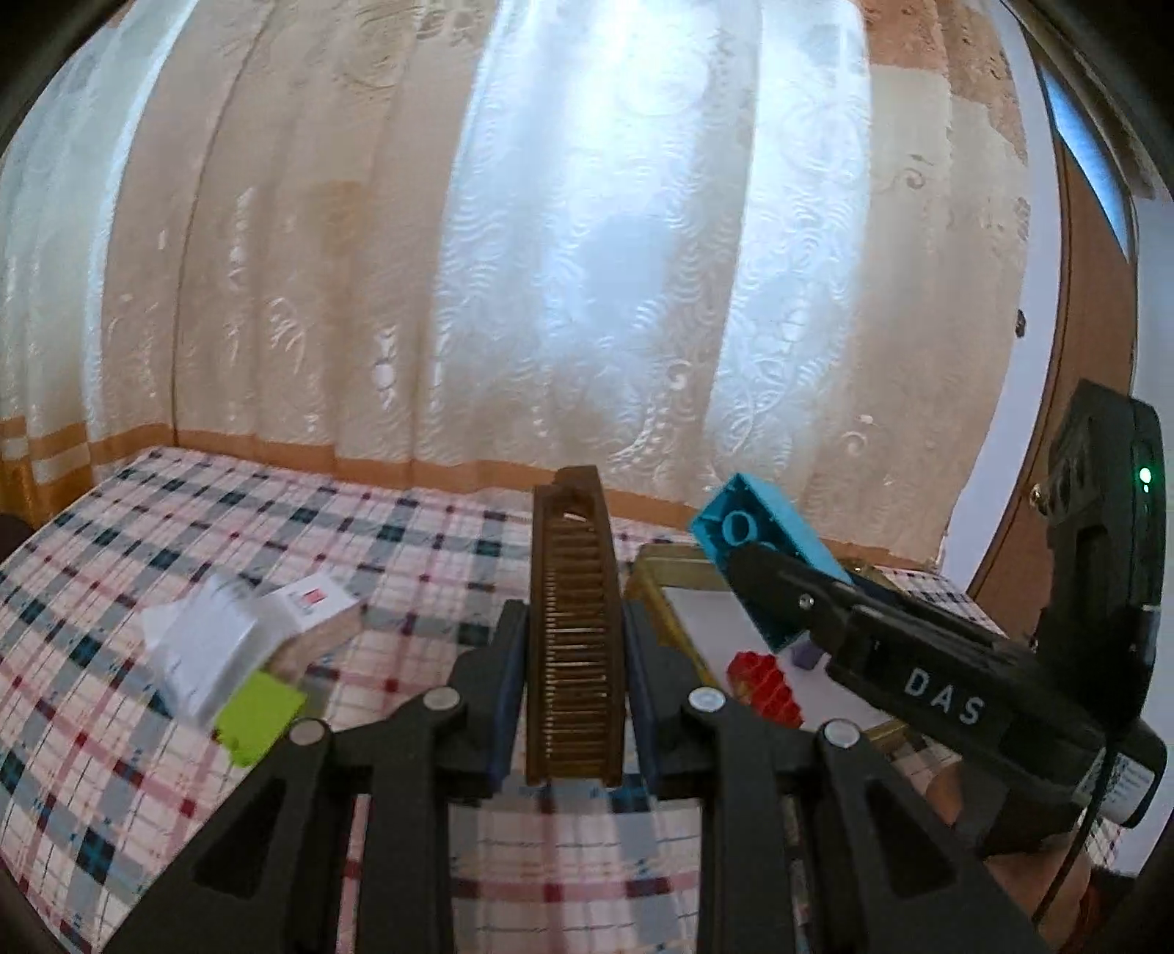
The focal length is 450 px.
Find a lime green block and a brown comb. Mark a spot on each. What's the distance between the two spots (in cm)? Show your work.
Lime green block: pixel (261, 716), depth ≈ 14.4 cm
Brown comb: pixel (576, 630), depth ≈ 10.9 cm
Gap in the image plane ≈ 14.9 cm
Depth gap = 14.4 - 10.9 = 3.5 cm
Straight-line distance = √(gap in the image plane² + depth gap²) = √(14.9² + 3.5²) = 15.3 cm
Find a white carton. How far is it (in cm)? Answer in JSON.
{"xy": [202, 645], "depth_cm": 15.1}
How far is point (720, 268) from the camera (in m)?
0.34
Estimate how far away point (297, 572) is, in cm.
27.7
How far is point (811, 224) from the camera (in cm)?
32.7
